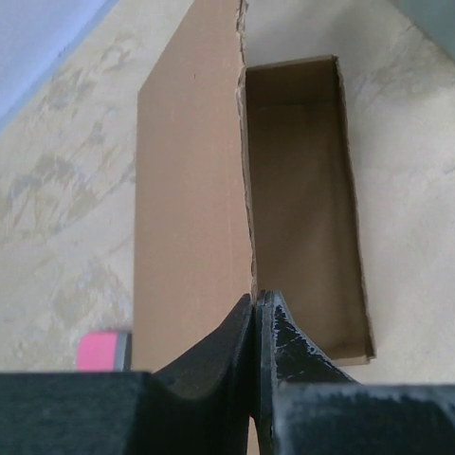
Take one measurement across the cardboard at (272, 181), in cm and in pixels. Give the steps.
Actual size: about 19.2 cm
Edge pixels: (136, 186), (351, 179)
Size in pixels = sqrt((351 - 136)^2 + (186 - 179)^2) = 215 px
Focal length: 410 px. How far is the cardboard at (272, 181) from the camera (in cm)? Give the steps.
Depth = focal length * actual size / size in pixels = 410 * 19.2 / 215 = 36.6 cm
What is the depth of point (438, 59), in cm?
39.9
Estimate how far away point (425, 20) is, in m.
0.39
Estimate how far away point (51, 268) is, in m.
0.43
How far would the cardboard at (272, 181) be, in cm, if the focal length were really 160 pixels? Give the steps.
Depth = focal length * actual size / size in pixels = 160 * 19.2 / 215 = 14.3 cm
